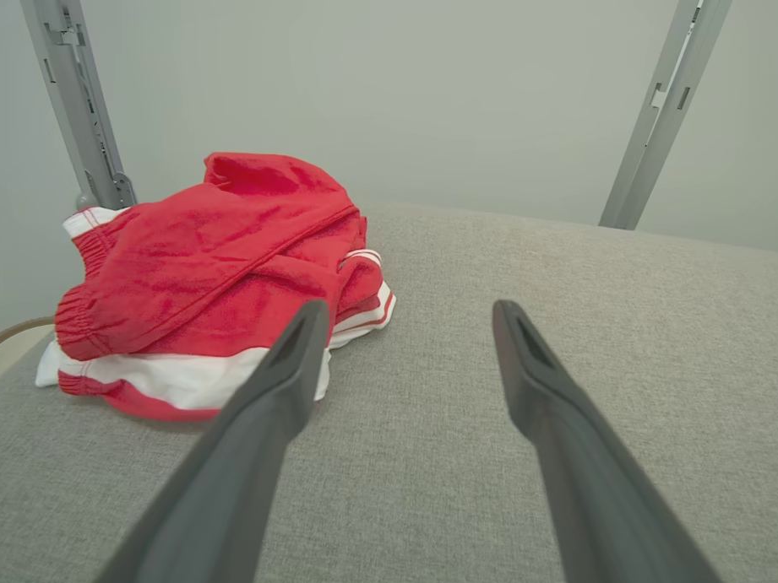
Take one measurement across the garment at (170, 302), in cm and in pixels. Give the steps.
Actual span ≈ 23.2 cm
Opposite edges: (44, 357), (365, 219)
Span in the image = √((365 - 44)² + (357 - 219)²) = 349 px
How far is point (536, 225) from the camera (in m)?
0.484
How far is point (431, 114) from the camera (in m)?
0.726
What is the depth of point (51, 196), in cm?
64.6
